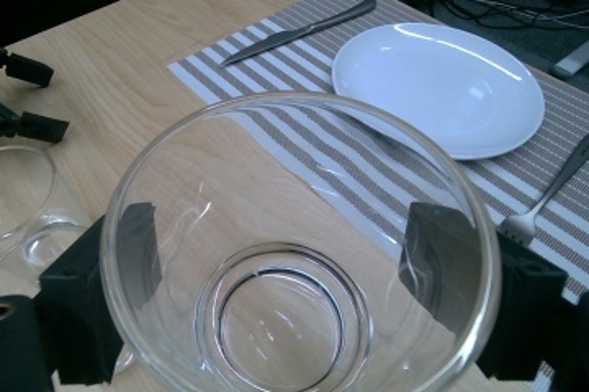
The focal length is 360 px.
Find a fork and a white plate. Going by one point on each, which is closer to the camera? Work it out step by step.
Fork: pixel (519, 227), depth ≈ 27.5 cm
White plate: pixel (427, 71), depth ≈ 38.1 cm
Depths: 27.5 < 38.1
Answer: fork
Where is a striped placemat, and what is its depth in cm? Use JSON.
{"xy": [511, 177], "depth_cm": 31.0}
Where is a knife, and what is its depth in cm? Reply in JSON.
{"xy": [292, 33], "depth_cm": 42.7}
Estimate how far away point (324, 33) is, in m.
0.431
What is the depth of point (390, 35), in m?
0.405
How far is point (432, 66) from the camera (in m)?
0.385
